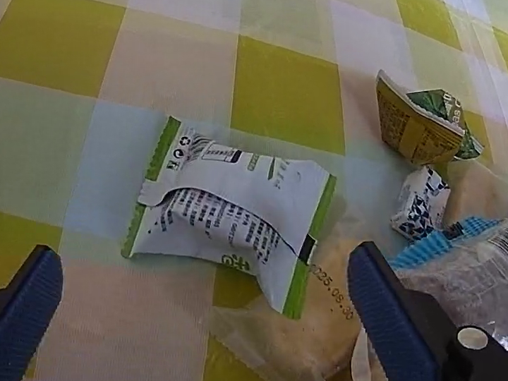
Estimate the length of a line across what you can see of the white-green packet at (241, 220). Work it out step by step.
True size: about 6.6 cm
Opposite edges: (141, 189), (314, 243)
Apparent size = sqrt((314 - 141)^2 + (243 - 189)^2) = 181 px
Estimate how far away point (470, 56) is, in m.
0.271
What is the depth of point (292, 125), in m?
0.194
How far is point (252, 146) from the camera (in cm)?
18.3
